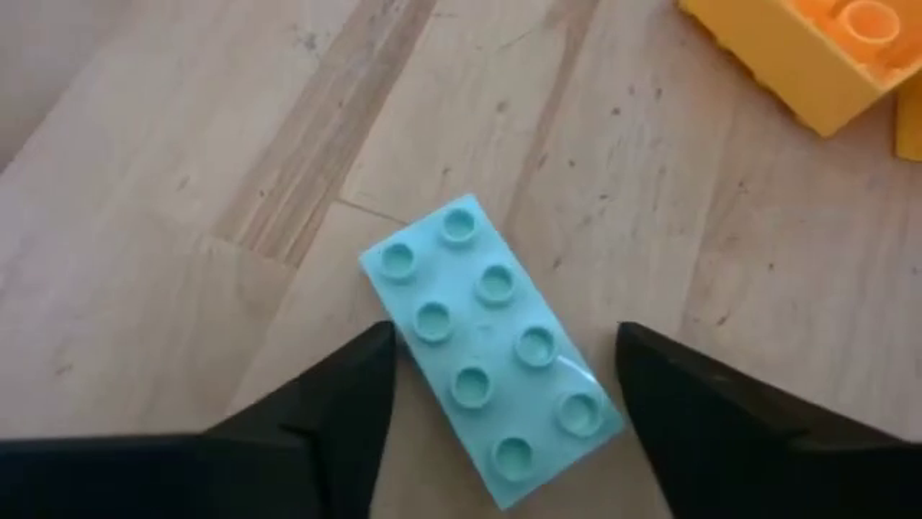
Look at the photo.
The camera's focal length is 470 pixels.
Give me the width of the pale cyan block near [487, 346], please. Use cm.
3.0 centimetres.
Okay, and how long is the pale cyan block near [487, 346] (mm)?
60 millimetres.
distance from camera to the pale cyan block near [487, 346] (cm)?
9.8 centimetres.
